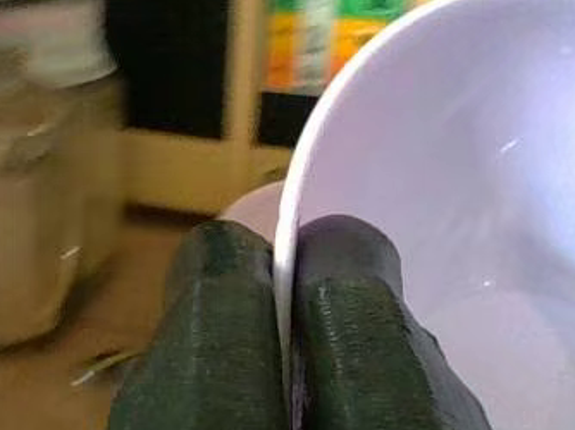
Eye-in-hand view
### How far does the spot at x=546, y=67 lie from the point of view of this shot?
13.8 cm

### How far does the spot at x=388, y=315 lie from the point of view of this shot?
7.1 cm

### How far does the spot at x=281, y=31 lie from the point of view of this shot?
35.3 cm

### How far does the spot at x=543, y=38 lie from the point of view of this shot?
13.3 cm

